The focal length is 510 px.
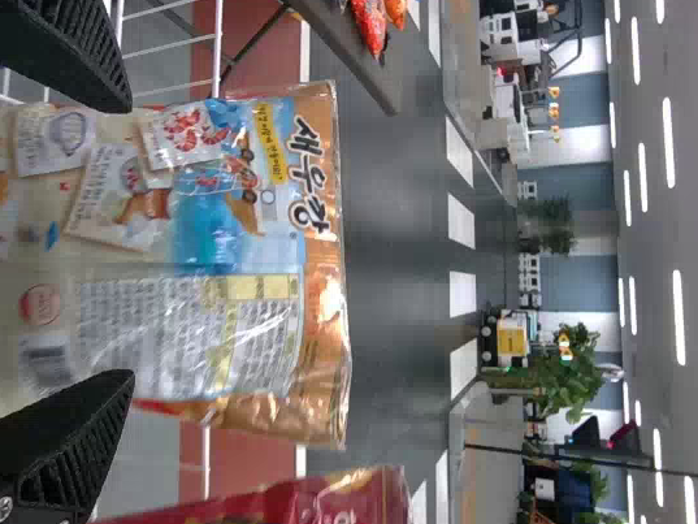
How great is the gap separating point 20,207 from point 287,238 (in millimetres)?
104

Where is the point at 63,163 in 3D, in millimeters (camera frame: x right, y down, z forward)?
(-113, -39, 196)

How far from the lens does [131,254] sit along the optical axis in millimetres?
195

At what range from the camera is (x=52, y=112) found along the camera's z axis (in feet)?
0.681

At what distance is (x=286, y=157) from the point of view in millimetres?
223

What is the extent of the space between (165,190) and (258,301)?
58mm

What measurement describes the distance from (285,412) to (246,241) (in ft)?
0.262

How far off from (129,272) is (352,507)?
0.147 meters

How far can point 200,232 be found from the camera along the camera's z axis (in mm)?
203

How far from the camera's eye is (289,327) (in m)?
0.215

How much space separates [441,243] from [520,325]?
266.1 cm

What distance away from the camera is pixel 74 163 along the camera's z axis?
0.646 feet

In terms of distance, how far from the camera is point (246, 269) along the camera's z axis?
20.8 cm

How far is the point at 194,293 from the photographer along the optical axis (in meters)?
0.201

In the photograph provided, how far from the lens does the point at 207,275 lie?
0.202m

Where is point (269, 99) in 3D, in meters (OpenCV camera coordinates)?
(-0.037, -0.076, 0.234)

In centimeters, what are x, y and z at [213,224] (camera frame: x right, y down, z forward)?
(-5.5, -1.5, 20.5)

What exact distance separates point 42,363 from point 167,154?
93 millimetres
